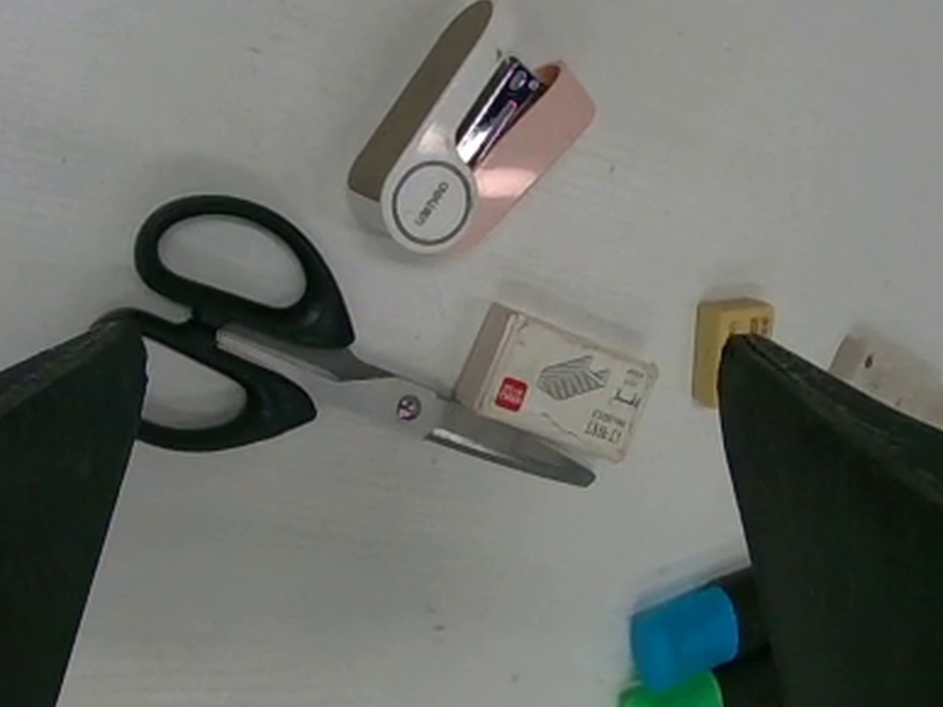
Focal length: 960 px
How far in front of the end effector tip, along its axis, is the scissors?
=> Approximately 0.050 m.
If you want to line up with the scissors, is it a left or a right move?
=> It's left for the scissors.
